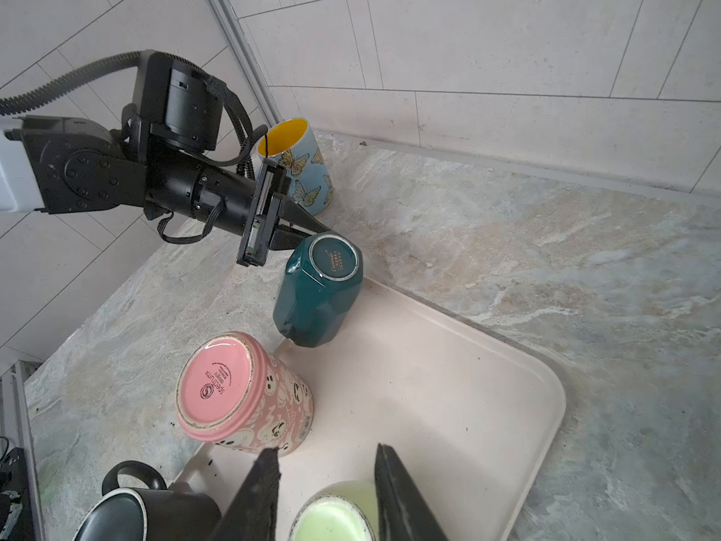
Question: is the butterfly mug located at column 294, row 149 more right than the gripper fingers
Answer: No

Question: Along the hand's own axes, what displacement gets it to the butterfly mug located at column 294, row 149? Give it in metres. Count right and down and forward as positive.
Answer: [-0.038, -0.063, 0.395]

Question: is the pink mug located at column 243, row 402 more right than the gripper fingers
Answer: No

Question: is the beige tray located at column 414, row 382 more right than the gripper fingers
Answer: Yes

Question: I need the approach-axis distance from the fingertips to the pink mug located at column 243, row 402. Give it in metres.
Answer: 0.109

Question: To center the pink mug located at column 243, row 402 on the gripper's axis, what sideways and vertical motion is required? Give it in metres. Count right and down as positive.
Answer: [-0.060, 0.087]

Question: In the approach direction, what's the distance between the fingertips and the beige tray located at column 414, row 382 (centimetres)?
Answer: 17.3

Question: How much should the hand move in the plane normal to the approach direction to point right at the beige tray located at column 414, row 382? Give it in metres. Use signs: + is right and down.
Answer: [0.094, 0.128]

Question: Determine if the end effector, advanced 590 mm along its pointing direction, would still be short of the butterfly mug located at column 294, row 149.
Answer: No

